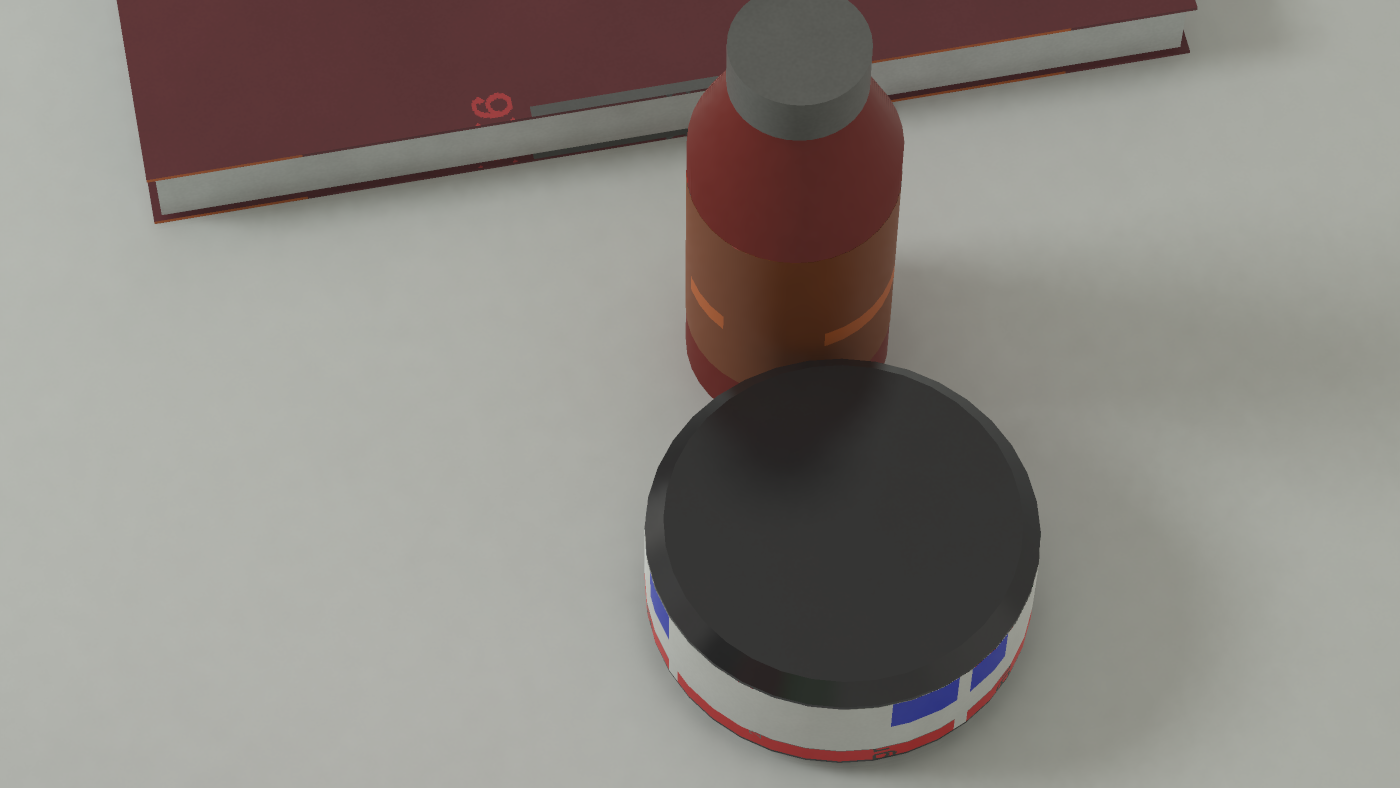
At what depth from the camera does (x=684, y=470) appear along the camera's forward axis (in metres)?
0.958

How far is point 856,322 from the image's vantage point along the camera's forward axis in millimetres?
973

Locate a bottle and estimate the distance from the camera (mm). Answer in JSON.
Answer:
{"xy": [791, 197], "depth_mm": 927}

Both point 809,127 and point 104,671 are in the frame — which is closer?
point 809,127

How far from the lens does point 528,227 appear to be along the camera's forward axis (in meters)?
1.030

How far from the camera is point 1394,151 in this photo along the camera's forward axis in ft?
3.417

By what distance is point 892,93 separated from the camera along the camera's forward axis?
1047mm

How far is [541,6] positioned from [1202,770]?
238 mm

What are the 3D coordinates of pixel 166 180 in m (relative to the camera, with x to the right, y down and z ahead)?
(-0.122, -0.049, 1.018)

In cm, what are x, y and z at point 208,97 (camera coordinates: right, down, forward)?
(-11.3, -6.8, 102.5)

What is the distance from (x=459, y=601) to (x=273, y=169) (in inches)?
4.53

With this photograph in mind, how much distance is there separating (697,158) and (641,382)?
8.6 centimetres

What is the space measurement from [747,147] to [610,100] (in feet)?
0.350

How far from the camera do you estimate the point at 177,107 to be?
1023 millimetres

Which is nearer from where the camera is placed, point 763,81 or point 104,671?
point 763,81

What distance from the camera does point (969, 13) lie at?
1.038m

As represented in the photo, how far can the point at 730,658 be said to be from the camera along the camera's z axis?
0.937 metres
